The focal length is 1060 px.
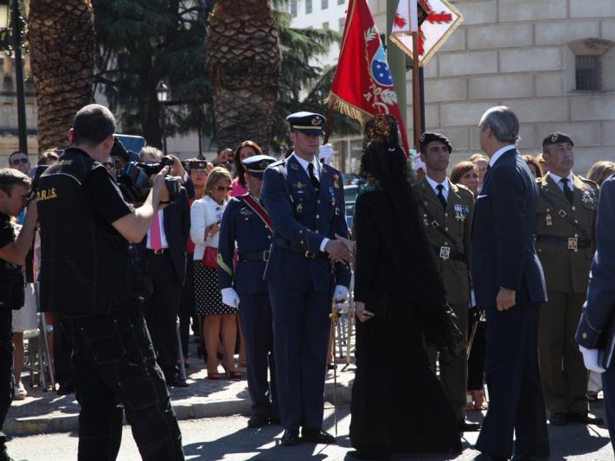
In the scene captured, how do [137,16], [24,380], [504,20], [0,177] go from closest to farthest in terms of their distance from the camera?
[0,177] → [24,380] → [504,20] → [137,16]

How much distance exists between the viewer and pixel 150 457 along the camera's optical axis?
5537mm

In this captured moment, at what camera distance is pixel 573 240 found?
8.51 m

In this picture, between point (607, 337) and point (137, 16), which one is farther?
point (137, 16)

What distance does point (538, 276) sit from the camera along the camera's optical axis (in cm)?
663

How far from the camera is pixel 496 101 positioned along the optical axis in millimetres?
22095

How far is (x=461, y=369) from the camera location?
7.96 metres

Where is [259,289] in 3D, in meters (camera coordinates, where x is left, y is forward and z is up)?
(0.38, 8.58, -0.48)

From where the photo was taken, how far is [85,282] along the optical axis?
18.1ft

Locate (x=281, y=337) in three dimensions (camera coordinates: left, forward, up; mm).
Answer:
(188, 7714, -779)

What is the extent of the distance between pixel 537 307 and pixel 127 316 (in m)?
2.63

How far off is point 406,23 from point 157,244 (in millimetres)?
3151

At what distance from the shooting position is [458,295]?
26.1 feet

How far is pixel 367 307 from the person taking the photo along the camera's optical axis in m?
6.93

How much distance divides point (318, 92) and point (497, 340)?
2637 centimetres

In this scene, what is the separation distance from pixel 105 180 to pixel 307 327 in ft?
8.46

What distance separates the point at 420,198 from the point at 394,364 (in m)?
1.45

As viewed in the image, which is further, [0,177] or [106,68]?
[106,68]

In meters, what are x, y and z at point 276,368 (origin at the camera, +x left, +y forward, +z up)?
(0.23, 7.80, -1.01)

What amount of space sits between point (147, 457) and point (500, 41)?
17631 mm

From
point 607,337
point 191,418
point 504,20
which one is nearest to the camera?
point 607,337

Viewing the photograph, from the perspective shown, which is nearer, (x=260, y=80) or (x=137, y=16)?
(x=260, y=80)

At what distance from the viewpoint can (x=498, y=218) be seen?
6.52 meters
